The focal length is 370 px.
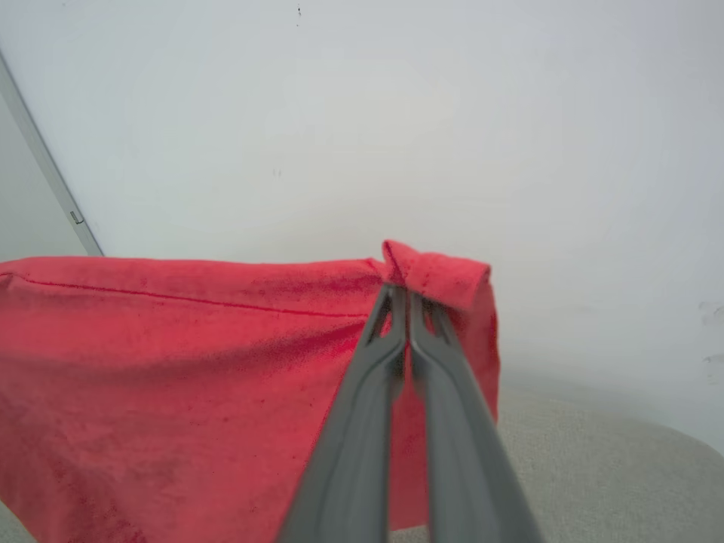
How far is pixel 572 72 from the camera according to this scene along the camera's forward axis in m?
0.416

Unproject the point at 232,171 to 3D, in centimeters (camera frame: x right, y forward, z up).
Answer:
(-24.2, 72.1, 18.9)

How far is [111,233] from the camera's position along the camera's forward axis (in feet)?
3.294

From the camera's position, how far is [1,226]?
88.9cm

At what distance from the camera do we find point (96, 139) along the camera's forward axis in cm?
84.0

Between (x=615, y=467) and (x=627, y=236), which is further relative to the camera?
(x=627, y=236)

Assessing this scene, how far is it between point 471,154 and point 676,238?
302 millimetres

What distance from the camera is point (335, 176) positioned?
24.83 inches

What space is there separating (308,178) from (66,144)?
646 mm

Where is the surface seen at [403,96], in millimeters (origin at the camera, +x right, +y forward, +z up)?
(59, 519, 249)

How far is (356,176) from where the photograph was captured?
614 millimetres

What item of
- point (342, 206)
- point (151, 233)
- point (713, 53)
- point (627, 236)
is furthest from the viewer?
point (151, 233)

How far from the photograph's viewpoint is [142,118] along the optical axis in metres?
0.750

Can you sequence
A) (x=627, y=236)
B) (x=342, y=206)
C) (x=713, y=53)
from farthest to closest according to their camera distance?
(x=342, y=206) → (x=627, y=236) → (x=713, y=53)

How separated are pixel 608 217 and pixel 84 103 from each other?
1006 millimetres

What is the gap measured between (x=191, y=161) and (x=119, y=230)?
37.3 cm

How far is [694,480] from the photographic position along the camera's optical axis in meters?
0.391

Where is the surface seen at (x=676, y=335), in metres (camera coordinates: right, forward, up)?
(0.485, 0.513, -0.100)

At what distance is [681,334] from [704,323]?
0.034 m

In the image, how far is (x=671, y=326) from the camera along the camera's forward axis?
51.0 cm

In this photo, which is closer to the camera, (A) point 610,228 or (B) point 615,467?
(B) point 615,467

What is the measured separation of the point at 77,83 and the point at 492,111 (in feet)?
2.699

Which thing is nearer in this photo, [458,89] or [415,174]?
[458,89]
